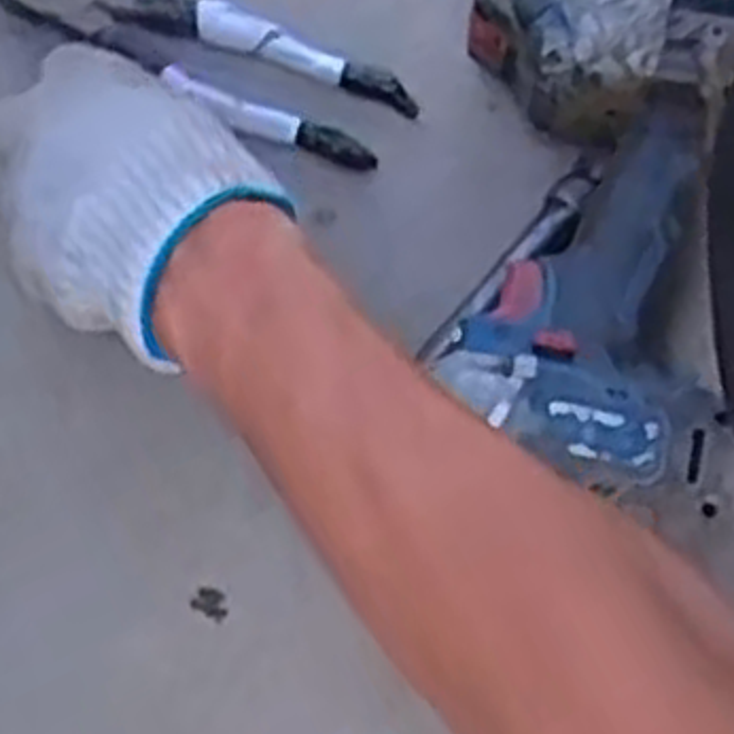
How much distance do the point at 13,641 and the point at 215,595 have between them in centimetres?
8.0

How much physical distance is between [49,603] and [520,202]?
0.247 metres

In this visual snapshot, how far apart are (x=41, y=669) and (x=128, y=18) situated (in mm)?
276

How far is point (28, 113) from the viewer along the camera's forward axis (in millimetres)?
559

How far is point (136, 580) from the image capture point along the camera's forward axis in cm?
58.8

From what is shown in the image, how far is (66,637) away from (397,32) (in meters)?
0.290

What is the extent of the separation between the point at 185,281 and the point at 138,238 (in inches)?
1.40

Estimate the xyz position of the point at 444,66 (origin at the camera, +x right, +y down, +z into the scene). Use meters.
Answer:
(0.032, -0.127, 0.646)

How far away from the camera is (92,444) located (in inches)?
23.62

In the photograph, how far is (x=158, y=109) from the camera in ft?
1.747

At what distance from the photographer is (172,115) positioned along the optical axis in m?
0.531

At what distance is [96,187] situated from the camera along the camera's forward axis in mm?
530

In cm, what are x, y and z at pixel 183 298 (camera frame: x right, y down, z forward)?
(-6.1, -2.3, 49.6)

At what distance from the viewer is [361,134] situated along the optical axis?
0.636 meters

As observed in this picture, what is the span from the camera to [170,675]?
0.579 metres

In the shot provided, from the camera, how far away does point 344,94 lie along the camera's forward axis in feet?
2.102

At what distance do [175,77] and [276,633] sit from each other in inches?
9.33

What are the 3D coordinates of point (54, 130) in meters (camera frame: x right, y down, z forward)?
(-0.112, -0.085, 0.537)
